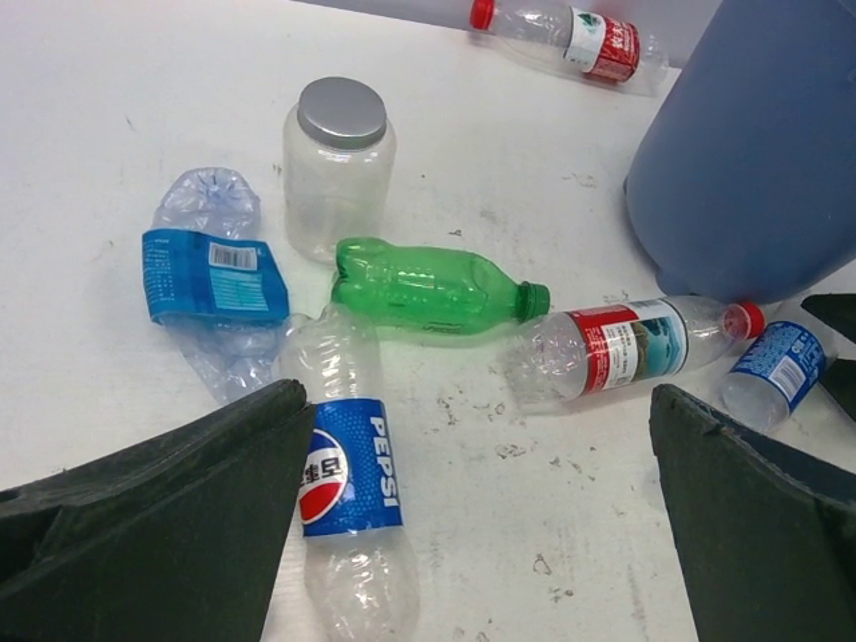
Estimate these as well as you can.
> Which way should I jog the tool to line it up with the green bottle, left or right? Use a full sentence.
The green bottle lies to the gripper's left.
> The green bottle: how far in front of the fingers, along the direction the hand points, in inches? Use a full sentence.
Looking down the gripper's axis, the fingertips are behind the green bottle by 7.6 in.
